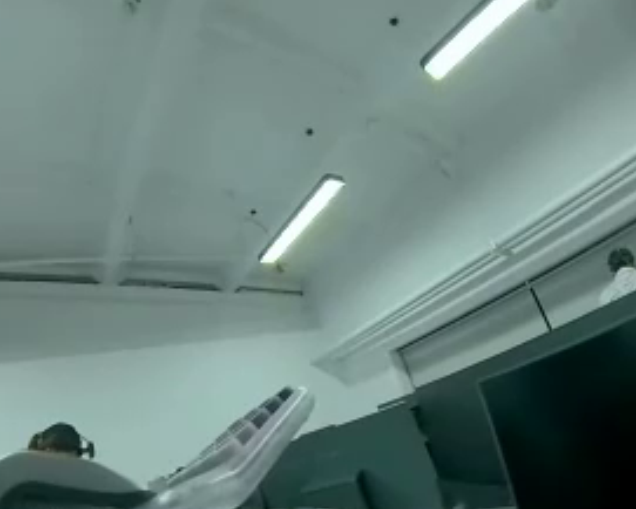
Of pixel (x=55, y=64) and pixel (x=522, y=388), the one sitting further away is pixel (x=55, y=64).
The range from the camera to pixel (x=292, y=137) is 9.9 feet.
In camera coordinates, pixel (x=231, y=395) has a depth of 11.3 feet.
